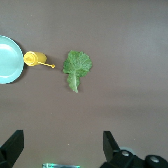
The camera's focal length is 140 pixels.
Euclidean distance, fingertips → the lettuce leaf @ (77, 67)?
It measures 0.426 m.
